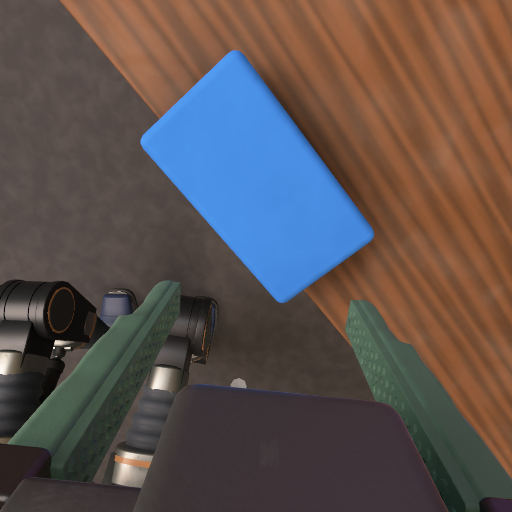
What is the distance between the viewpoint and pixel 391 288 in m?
0.252

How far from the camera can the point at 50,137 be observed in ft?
3.068

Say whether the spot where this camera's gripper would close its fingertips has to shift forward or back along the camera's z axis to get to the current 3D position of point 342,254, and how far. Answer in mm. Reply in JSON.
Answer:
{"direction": "forward", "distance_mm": 43}

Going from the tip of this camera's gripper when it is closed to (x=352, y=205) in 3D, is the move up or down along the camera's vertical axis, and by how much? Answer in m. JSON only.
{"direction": "up", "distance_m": 0.054}

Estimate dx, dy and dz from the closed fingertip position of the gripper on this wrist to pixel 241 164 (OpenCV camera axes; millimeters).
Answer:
(-12, -76, 28)

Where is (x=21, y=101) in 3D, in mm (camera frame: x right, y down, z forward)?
(-620, -409, 909)

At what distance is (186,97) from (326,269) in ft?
0.418

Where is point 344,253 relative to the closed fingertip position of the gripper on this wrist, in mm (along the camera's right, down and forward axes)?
(50, -26, 43)

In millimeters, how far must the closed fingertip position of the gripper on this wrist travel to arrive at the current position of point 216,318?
925

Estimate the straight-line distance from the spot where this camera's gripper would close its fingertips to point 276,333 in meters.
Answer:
0.965

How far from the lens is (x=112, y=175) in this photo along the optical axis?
37.88 inches

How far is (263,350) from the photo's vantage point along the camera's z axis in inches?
44.23

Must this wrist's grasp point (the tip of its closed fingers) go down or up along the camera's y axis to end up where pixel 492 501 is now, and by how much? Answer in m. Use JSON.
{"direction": "down", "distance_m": 0.024}

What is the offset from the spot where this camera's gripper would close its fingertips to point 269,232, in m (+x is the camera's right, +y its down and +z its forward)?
(0.004, -0.039, 0.040)

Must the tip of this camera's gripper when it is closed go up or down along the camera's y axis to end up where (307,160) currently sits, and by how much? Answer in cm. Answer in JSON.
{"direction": "up", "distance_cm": 7.8}

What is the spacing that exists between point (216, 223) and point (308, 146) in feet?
0.226

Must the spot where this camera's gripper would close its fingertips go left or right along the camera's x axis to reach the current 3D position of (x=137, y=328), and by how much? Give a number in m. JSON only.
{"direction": "left", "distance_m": 0.045}

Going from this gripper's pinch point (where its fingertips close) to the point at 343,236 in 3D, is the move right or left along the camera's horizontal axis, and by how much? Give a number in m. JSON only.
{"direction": "right", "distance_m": 0.049}

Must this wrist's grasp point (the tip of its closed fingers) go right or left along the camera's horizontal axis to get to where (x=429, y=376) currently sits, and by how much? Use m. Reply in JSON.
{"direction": "right", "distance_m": 0.051}

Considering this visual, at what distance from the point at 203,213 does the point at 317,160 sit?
73 millimetres
